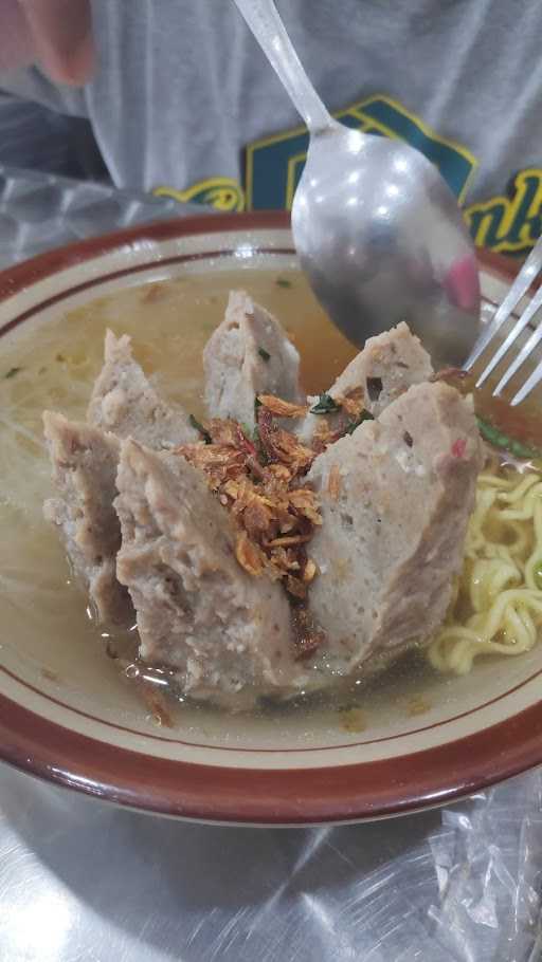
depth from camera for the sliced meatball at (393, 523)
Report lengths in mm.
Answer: roughly 248 millimetres
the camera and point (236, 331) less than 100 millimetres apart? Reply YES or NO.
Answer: NO
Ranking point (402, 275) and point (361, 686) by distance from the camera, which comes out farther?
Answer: point (402, 275)
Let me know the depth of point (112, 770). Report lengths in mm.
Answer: roughly 226 millimetres
